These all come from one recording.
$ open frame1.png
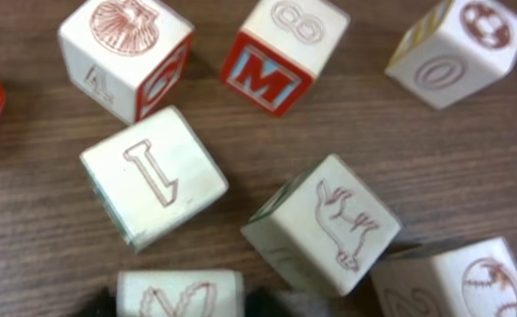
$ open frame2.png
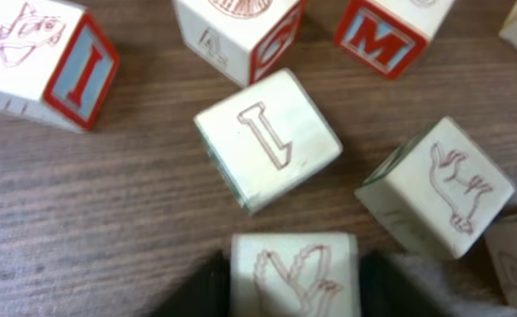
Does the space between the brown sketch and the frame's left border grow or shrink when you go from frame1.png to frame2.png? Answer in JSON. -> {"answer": "grow"}
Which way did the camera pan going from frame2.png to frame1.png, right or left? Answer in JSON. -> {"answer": "right"}
